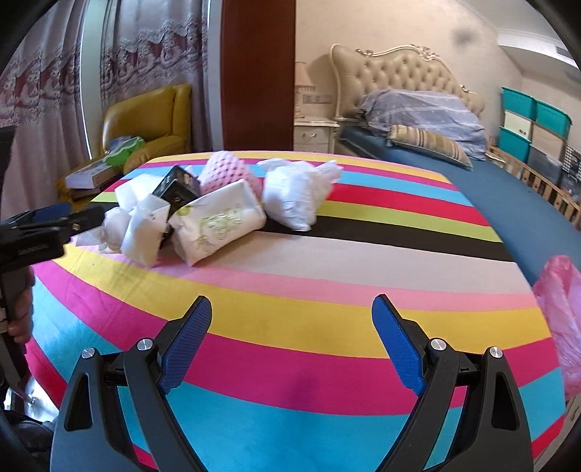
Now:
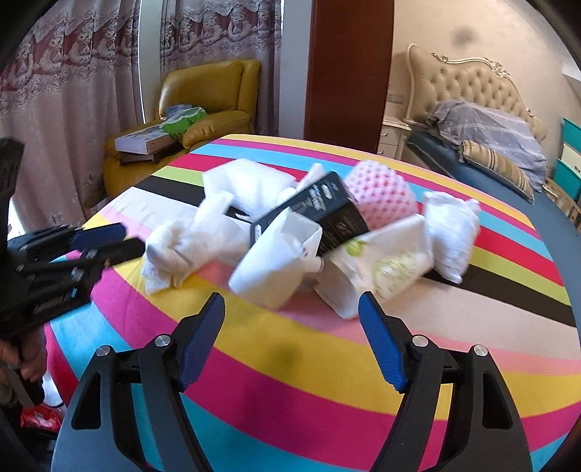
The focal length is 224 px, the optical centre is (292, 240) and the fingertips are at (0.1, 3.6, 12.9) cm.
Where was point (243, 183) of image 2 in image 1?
[140, 191]
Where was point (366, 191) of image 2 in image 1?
[209, 175]
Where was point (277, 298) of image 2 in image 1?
[148, 257]
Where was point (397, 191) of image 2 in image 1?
[230, 168]
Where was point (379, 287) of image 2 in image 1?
[206, 236]
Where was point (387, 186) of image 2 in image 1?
[222, 166]
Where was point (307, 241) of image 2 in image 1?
[156, 210]
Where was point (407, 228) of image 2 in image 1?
[226, 190]
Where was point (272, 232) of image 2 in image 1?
[137, 209]
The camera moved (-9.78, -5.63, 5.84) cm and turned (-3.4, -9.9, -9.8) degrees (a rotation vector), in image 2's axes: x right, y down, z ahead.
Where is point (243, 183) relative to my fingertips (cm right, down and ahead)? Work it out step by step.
In image 1: (140, 191)
Lens distortion: too large to triangulate
Depth by eye: about 21.3 cm
Right of the camera: about -4.9 cm
Down from the camera: about -5.6 cm
Offset = (right, down, depth) - fingertips = (-4.9, -5.6, 21.3) - (0.1, 3.6, 12.9) = (-5.0, -9.2, 8.4) cm
Between the fingers? no
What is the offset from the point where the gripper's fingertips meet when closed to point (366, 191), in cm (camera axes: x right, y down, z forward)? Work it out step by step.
In image 1: (209, 175)
Lens distortion: too large to triangulate
Depth by eye: about 17.9 cm
Right of the camera: about 6.3 cm
Down from the camera: about -4.1 cm
Offset = (right, down, depth) - fingertips = (6.3, -4.1, 17.9) - (0.1, 3.6, 12.9) = (6.2, -7.7, 5.0) cm
Between the fingers? no
